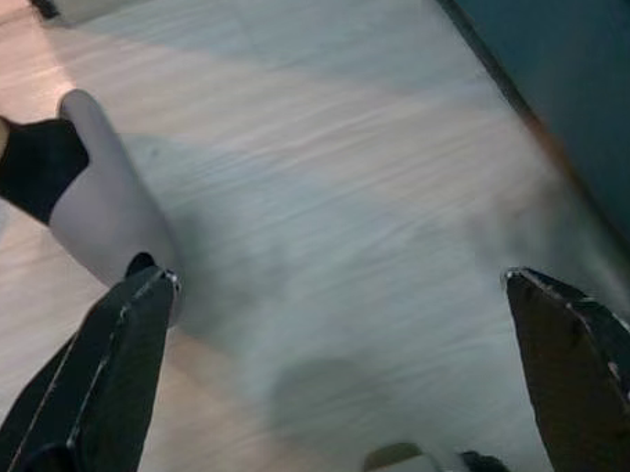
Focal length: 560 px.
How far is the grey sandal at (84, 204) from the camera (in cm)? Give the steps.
Actual size ≈ 9.2 cm
Edges: (49, 224), (137, 175)
Size in the image = sqrt((137 - 49)^2 + (224 - 175)^2) = 101 px
Distance = focal length * actual size / size in the image = 560 * 9.2 / 101 = 51.0 cm
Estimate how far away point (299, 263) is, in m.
0.599
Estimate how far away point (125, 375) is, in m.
0.083
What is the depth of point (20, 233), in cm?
60.9
